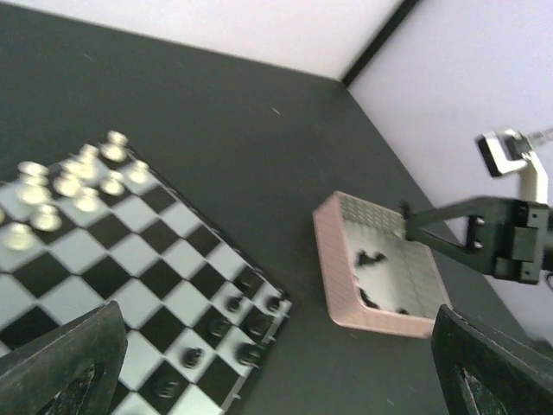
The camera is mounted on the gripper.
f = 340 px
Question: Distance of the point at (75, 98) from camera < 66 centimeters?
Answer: yes

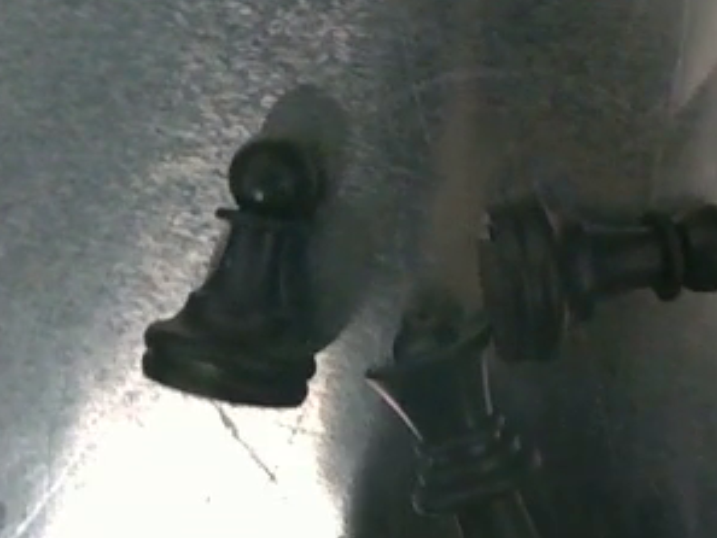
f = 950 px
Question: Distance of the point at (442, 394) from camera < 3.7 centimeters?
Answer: no

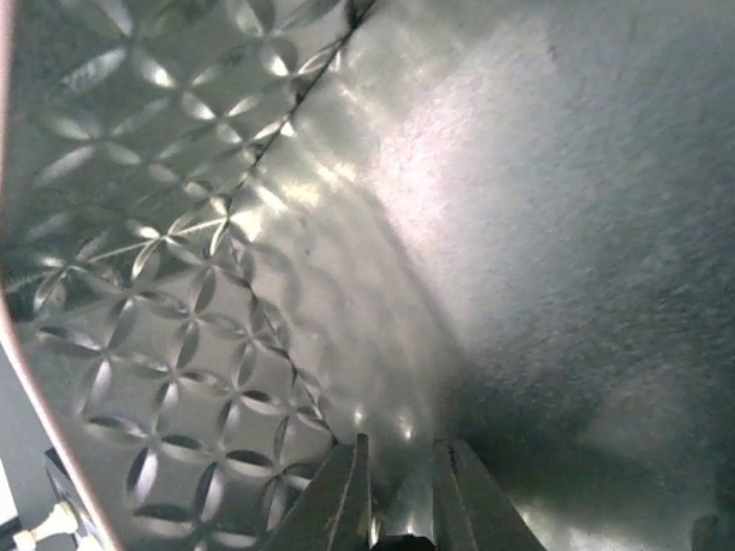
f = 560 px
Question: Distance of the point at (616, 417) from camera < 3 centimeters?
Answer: no

